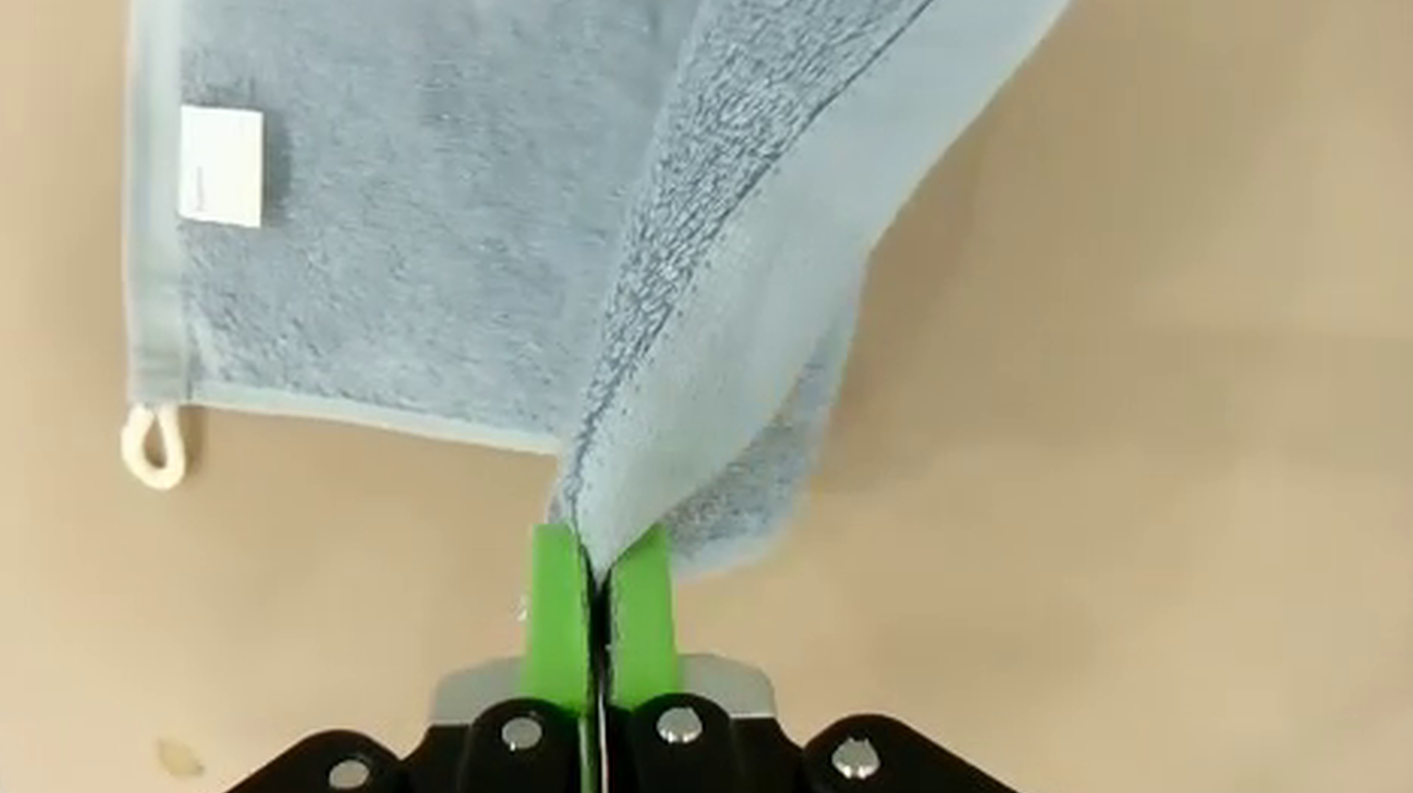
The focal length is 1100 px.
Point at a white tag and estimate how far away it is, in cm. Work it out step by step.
Position in the image: (228, 161)
Edges: (222, 107), (222, 222)
Size in the image = 222 - 107 = 115 px
True size ≈ 3.2 cm
Depth = focal length · true size / size in the image = 1100 · 3.2 / 115 = 30.6 cm
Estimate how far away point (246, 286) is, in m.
0.296
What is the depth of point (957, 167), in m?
0.250
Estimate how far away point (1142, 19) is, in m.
0.232
